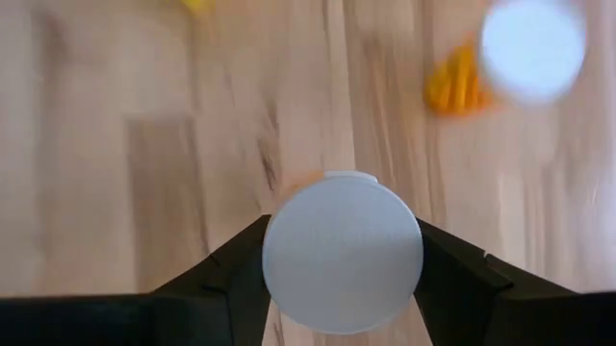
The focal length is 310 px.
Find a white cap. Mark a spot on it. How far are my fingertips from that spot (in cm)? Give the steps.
Where the fingertips would meet: at (344, 227), depth ~ 10.9 cm
White cap: at (343, 246), depth ~ 8.3 cm
Forward = object depth - fingertip depth = 8.3 - 10.9 = -2.6 cm
Right of the fingertips ~ -0.3 cm
Down from the fingertips ~ 0.1 cm
Straight-line distance = sqrt(forward**2 + right**2 + down**2) = sqrt((-2.6)**2 + (-0.3)**2 + 0.1**2) = 2.6 cm
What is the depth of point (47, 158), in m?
0.176
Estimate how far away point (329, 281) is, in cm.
8.3
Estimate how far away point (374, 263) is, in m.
0.084
